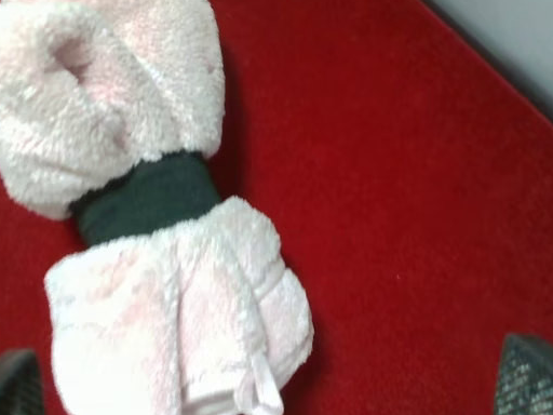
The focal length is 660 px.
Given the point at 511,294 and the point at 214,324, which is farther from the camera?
the point at 511,294

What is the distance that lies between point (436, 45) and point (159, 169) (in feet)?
0.544

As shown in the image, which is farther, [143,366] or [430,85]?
[430,85]

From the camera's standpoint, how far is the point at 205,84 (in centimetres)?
25.6

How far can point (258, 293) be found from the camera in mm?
245

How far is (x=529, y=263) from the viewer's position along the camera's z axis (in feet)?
1.084

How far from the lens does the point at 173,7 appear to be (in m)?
0.253

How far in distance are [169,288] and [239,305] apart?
0.025 meters

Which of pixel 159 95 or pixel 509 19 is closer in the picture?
pixel 159 95

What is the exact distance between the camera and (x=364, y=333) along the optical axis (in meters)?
0.315

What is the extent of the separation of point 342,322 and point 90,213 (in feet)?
0.441

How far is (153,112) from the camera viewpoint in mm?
232

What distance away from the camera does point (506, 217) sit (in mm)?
330

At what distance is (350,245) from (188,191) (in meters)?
0.102

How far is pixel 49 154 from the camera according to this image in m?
0.217

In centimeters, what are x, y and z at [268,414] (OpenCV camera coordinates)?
(-0.3, 6.8, 21.6)

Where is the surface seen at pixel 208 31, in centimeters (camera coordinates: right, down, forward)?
(-2.7, -7.1, 26.6)

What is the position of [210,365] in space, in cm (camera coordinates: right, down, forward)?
(-2.3, 5.4, 22.5)

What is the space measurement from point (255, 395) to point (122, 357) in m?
0.047

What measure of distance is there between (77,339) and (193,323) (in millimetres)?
43

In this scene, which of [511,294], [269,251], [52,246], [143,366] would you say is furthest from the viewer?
[511,294]

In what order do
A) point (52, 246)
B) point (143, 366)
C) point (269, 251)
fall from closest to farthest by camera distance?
point (143, 366)
point (269, 251)
point (52, 246)

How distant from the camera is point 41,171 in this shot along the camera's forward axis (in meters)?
0.225
